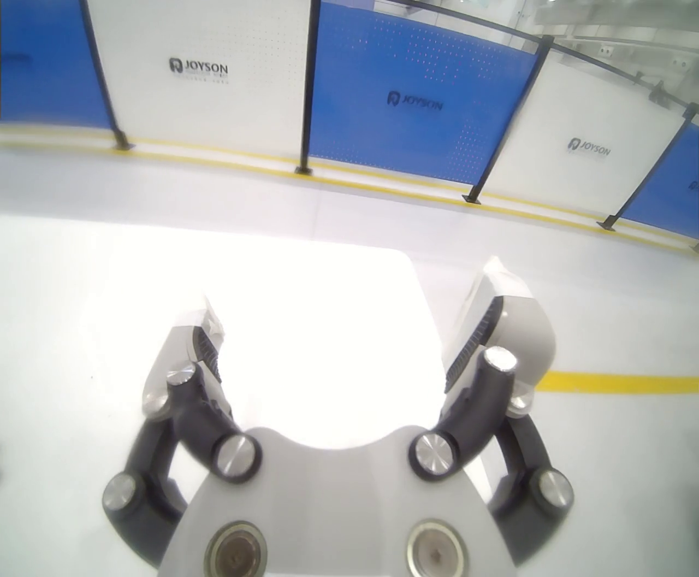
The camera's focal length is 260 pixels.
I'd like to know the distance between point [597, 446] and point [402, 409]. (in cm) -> 132.0 cm.
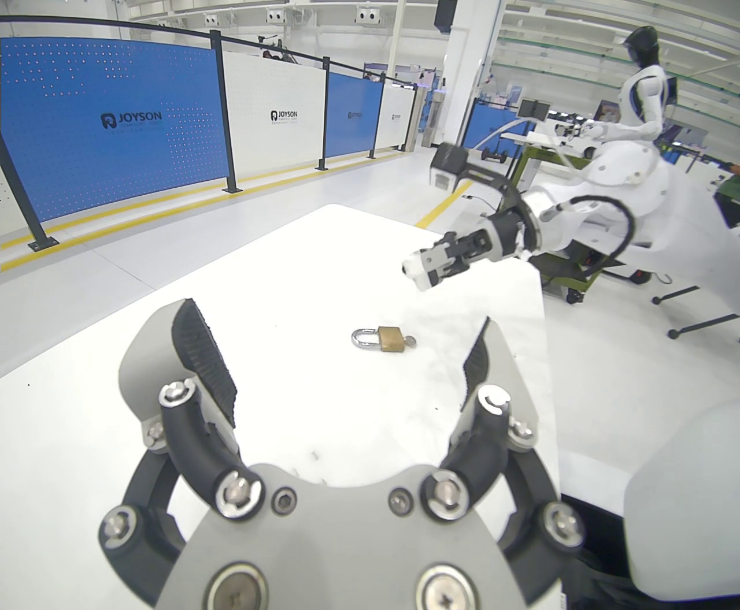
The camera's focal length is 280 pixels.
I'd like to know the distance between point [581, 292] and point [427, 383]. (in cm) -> 186.2 cm.
